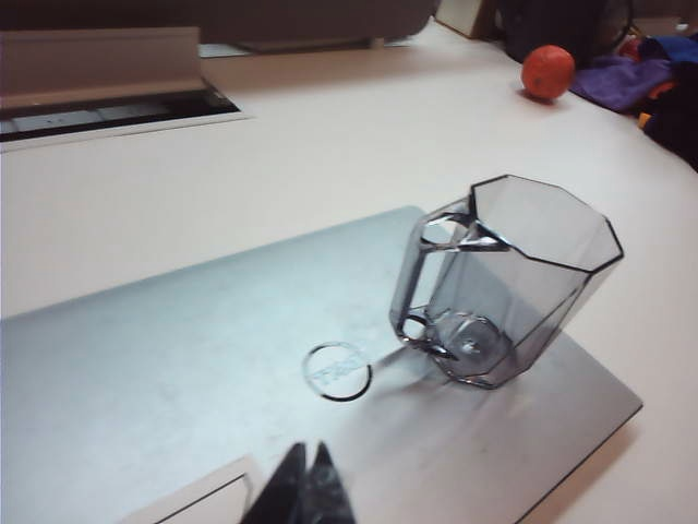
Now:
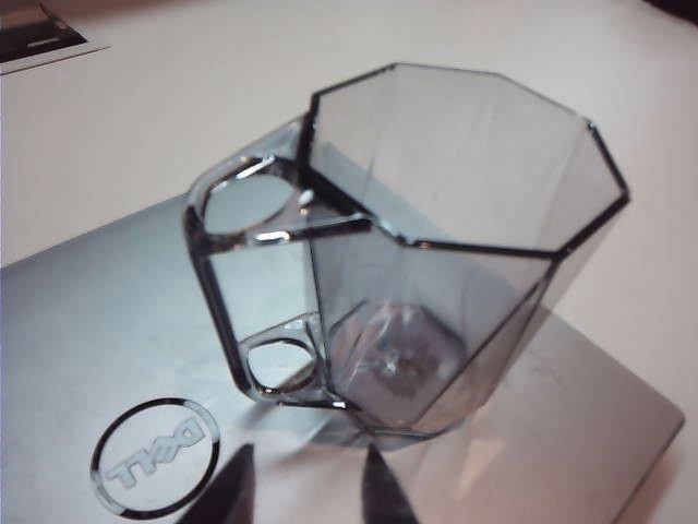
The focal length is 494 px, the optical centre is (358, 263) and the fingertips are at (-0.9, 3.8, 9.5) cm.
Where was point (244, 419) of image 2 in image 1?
[382, 362]
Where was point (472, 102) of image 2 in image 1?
[545, 198]
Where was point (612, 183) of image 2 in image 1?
[616, 247]
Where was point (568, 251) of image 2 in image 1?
[595, 272]
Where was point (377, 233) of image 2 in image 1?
[513, 251]
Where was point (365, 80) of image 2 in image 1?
[494, 181]
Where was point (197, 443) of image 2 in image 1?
[360, 368]
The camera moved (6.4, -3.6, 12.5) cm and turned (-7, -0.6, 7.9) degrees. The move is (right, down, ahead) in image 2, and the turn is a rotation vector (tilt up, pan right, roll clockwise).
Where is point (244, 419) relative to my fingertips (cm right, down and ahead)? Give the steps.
In image 1: (382, 362)
Lens distortion: small
Corrected for the turn = (382, 362) rotated by (7, 0.6, -7.9) degrees = (396, 296)
Shift in x = 396 - 244 = 152 px
Pixels from centre = 396 - 358 = 38 px
Depth = (focal length · move right - pixels from centre · move ahead) / shift = (494 · 6.4 - 38 · 12.5) / 152 = (3161.6 - 475) / 152 = 2686.6 / 152 = 17.7 cm
Right of the camera = (x - centre x) · depth / focal length = (244 - 358) · 17.7 / 494 = -4.1 cm
Down from the camera = (y - centre y) · depth / focal length = (419 - 263) · 17.7 / 494 = 5.6 cm
From the fingertips = (right, down, depth) - fingertips = (-4.1, 5.6, 17.7) - (-0.9, 3.8, 9.5) = (-3.2, 1.8, 8.2) cm
Would closing now pinch that exact spot? no
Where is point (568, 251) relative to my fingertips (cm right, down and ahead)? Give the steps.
In image 1: (595, 272)
Lens distortion: small
Corrected for the turn = (595, 272) rotated by (7, 0.6, -7.9) degrees = (598, 178)
Shift in y = 178 - 251 = -73 px
Pixels from centre = 178 - 263 = -85 px
Depth = (focal length · move down - pixels from centre · move ahead) / shift = (494 · (-3.6) - (-85) · 12.5) / (-73) = (-1778.4 - (-1062.5)) / (-73) = -715.9 / (-73) = 9.8 cm
Right of the camera = (x - centre x) · depth / focal length = (568 - 358) · 9.8 / 494 = 4.2 cm
Down from the camera = (y - centre y) · depth / focal length = (251 - 263) · 9.8 / 494 = -0.2 cm
From the fingertips = (right, down, depth) - fingertips = (4.2, -0.2, 9.8) - (-0.9, 3.8, 9.5) = (5.1, -4.0, 0.3) cm
Would closing now pinch that exact spot? no
